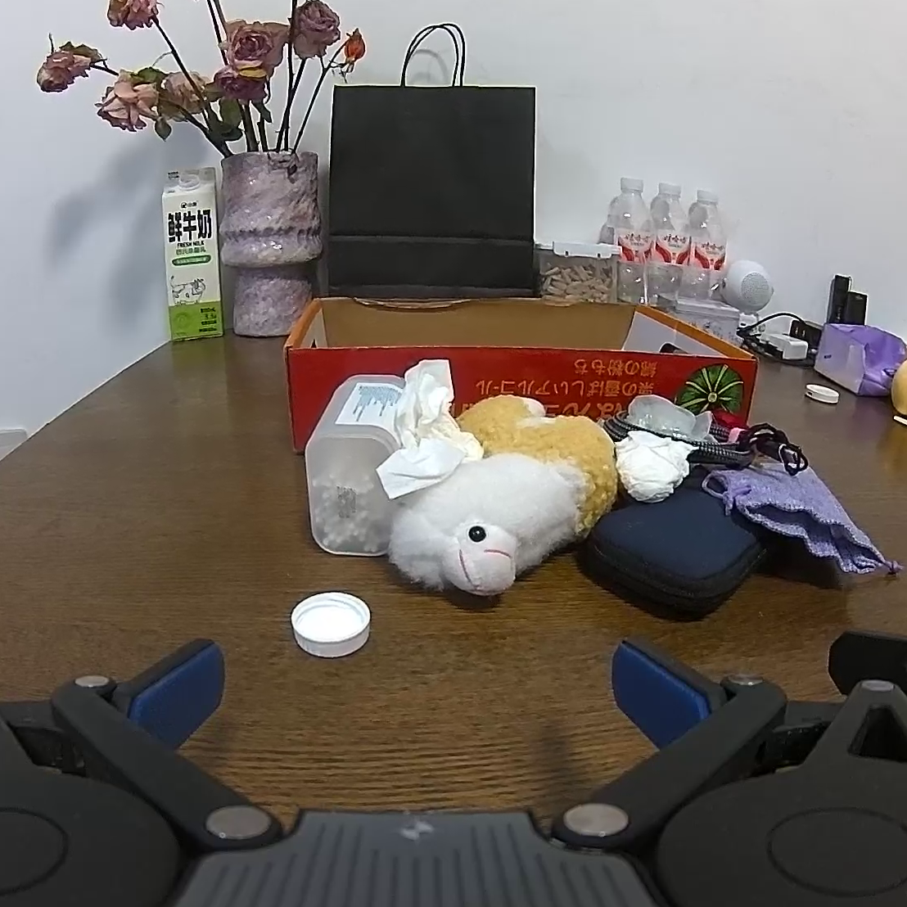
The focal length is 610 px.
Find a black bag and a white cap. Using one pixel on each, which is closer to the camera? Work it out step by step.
Black bag: at (430, 169), depth ~ 67.8 cm
White cap: at (331, 623), depth ~ 22.8 cm
Depths: 22.8 < 67.8
Closer to the camera: white cap
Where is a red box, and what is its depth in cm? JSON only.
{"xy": [576, 357], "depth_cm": 37.5}
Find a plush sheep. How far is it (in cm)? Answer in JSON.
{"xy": [544, 479], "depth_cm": 26.1}
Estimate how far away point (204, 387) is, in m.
0.56
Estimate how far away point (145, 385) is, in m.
0.57
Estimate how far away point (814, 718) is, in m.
0.08
